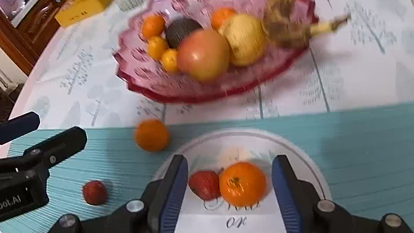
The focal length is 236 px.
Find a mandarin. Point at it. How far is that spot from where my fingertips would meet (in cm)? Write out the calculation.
Where the fingertips would meet: pixel (231, 164), depth ≈ 12.9 cm
Mandarin: pixel (242, 183), depth ≈ 20.2 cm
Forward = object depth - fingertip depth = 20.2 - 12.9 = 7.3 cm
Right of the fingertips ≈ 1.1 cm
Down from the fingertips ≈ 3.9 cm
Straight-line distance = sqrt(forward^2 + right^2 + down^2) = sqrt(7.3^2 + 1.1^2 + 3.9^2) = 8.3 cm
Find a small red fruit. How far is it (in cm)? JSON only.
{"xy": [94, 193], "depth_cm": 23.3}
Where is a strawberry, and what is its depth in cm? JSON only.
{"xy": [204, 185], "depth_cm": 21.3}
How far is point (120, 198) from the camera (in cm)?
24.8
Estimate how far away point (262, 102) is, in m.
0.288
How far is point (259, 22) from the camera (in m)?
0.275
